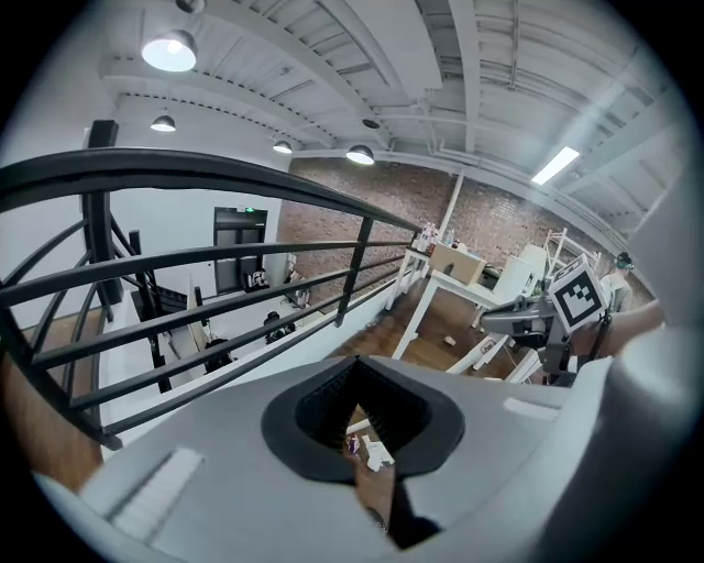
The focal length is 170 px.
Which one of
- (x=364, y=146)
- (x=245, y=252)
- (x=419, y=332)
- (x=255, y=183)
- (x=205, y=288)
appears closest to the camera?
(x=255, y=183)

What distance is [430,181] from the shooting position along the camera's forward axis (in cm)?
319.1

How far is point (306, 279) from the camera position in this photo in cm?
73.2

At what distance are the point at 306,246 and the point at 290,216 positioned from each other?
5889mm

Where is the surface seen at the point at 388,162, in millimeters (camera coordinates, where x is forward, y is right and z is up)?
(3580, 900, 2836)

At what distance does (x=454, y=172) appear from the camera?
2840 mm

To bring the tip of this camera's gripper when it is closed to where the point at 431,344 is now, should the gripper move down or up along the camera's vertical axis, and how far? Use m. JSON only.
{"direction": "down", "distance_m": 0.602}

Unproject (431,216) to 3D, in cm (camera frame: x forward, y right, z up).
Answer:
(332.9, 174.4, 133.4)

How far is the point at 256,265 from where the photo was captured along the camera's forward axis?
6258 millimetres

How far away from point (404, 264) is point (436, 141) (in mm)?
2764

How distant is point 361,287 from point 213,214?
5556 millimetres

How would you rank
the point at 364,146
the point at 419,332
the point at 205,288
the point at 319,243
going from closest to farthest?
the point at 319,243 < the point at 419,332 < the point at 364,146 < the point at 205,288

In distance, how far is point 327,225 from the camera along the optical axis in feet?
16.011

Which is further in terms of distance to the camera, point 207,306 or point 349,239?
point 349,239

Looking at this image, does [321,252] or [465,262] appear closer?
[465,262]

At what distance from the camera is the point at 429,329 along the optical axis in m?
1.681

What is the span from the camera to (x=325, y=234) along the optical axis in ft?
16.345

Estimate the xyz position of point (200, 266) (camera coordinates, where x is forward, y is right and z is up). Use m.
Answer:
(4.272, -4.920, 0.321)

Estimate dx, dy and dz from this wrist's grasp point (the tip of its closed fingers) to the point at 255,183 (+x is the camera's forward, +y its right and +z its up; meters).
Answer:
(0.249, -0.257, 0.295)

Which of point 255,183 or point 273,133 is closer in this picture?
point 255,183

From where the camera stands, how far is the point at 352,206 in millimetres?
731

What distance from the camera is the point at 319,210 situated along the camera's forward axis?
16.223 feet

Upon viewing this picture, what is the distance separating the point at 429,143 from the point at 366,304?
3.303 metres

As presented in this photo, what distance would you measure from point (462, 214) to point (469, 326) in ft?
7.622

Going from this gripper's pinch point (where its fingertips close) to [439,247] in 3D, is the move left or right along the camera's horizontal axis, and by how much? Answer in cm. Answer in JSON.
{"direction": "right", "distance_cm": 45.9}

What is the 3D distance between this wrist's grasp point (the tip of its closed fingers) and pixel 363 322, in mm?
1416

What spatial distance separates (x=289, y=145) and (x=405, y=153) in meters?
3.006
